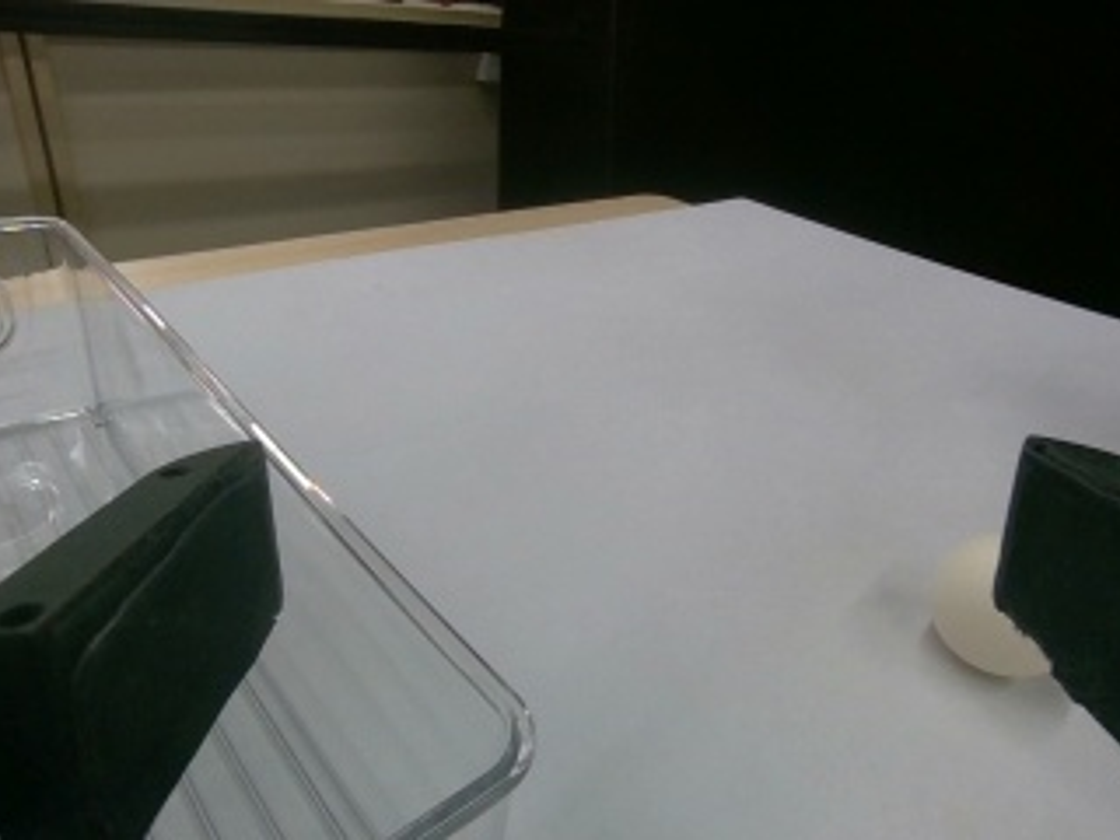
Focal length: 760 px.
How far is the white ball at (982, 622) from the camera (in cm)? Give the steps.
True span ≈ 3.4 cm
Endpoints: (955, 553), (1002, 674)
Span in the image = √((1002 − 955)² + (674 − 553)²) = 130 px
Depth = focal length × true span / span in the image = 760 × 3.4 / 130 = 19.9 cm
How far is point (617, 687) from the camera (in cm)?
20.3
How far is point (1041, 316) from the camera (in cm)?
50.1
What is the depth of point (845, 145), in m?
0.997
